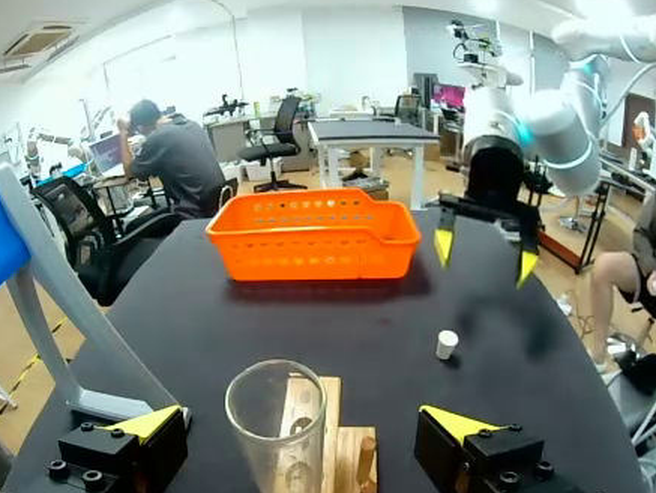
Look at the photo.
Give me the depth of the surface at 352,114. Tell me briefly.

Somewhere near 3.24 meters.

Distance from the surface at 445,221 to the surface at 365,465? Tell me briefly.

roughly 0.27 meters

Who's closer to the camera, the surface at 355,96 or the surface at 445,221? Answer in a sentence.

The surface at 445,221 is closest.

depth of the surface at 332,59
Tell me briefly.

Around 4.44 meters.

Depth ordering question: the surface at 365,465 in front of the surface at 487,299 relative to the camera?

Yes.

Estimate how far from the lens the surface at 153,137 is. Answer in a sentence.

That's 1.43 meters.

